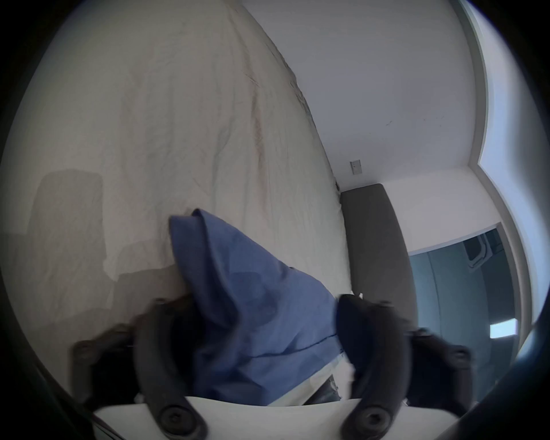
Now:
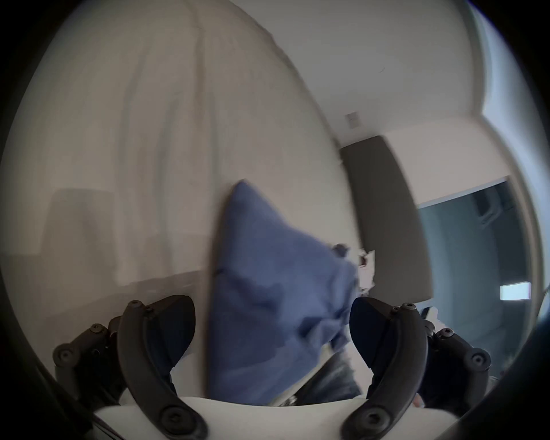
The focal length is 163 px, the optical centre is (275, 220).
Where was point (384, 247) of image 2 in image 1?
[374, 292]
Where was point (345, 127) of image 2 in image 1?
[348, 173]
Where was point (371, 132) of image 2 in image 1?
[370, 180]
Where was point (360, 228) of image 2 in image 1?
[351, 272]
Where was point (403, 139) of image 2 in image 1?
[400, 188]
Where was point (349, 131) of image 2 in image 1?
[351, 177]
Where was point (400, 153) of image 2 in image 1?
[396, 201]
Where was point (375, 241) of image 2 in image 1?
[365, 285]
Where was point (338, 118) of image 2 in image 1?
[341, 165]
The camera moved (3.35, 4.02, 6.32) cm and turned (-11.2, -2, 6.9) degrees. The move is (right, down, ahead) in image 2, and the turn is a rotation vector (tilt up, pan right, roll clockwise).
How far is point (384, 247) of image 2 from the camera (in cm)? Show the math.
Match in image 1: (374, 292)
Lens distortion: too large to triangulate
Estimated depth ≈ 93.9 cm
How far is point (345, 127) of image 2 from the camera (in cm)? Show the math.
Match in image 1: (348, 173)
Lens distortion: too large to triangulate
Estimated depth ≈ 129.0 cm
